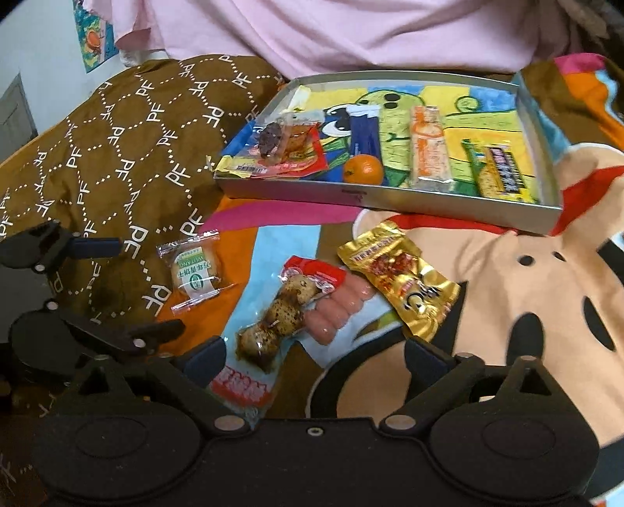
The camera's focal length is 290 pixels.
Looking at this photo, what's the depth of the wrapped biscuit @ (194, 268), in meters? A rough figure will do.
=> 0.25 m.
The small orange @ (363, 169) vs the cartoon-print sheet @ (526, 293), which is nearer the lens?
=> The cartoon-print sheet.
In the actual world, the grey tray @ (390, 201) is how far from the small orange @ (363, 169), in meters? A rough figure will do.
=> 0.04 m.
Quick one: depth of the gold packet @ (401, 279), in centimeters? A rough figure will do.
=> 22 cm.
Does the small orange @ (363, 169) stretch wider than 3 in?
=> No.
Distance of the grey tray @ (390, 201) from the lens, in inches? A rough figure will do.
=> 9 in.
